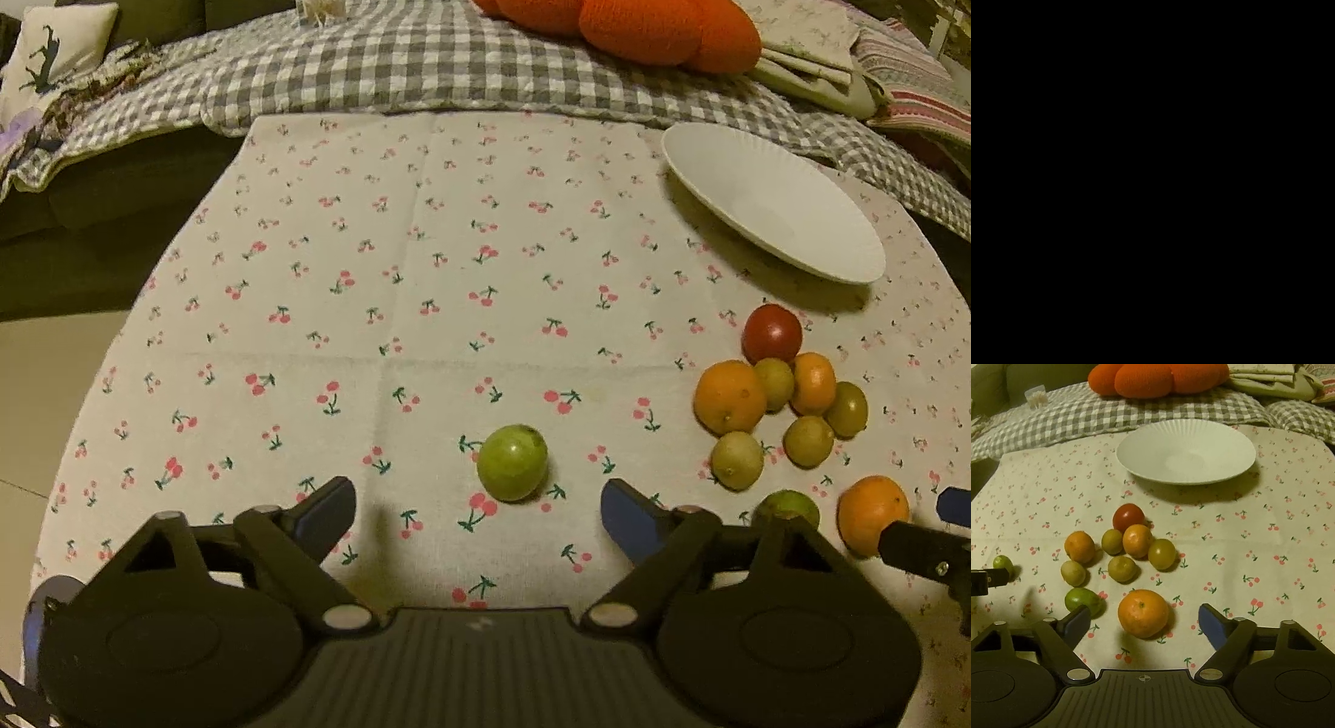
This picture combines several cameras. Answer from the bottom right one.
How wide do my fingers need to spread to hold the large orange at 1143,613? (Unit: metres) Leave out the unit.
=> 0.042
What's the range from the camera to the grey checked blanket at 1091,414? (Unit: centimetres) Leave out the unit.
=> 44.0
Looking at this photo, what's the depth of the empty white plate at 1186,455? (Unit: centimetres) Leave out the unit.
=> 35.2
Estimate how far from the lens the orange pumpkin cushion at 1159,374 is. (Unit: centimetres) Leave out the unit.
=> 35.7
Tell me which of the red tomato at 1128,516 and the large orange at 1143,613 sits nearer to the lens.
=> large orange
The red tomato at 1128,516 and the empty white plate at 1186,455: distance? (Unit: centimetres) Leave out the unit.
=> 18.4
